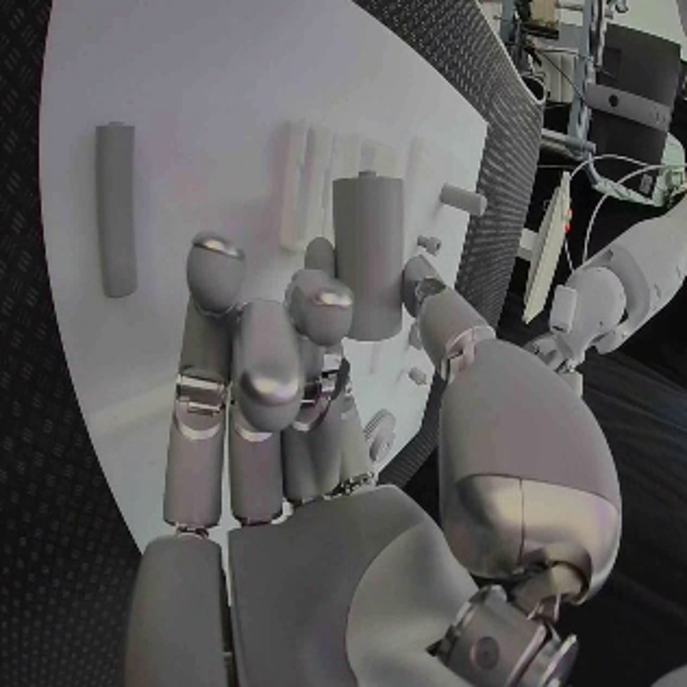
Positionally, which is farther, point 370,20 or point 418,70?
point 418,70

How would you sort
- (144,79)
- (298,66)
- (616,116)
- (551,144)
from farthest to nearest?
(551,144)
(616,116)
(298,66)
(144,79)

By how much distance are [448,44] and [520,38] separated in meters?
1.093

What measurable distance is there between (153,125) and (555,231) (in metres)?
1.526

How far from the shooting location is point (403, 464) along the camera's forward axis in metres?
0.471

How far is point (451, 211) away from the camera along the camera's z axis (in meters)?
0.276

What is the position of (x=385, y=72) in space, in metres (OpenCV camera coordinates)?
(0.025, -0.143, 0.157)

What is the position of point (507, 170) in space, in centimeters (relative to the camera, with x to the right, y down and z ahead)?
(26.2, -22.3, 38.7)

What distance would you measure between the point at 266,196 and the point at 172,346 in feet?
0.249

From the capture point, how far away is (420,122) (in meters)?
0.198

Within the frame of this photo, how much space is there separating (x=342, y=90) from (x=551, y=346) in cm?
39.4

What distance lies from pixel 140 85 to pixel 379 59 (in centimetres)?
14.1

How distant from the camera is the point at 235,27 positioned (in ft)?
0.305

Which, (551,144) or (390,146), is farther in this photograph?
(551,144)

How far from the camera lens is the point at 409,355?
323 millimetres

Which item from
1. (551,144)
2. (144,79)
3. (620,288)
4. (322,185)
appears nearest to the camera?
(144,79)

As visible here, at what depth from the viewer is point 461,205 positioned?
0.231 meters

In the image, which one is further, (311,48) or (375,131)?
(375,131)

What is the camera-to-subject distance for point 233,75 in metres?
0.102

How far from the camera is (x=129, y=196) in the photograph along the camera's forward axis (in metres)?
0.085

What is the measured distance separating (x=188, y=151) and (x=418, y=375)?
0.275 metres

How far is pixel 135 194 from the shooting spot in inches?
3.77

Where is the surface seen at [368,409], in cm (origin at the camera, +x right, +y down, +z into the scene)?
(2.6, 5.5, 30.0)
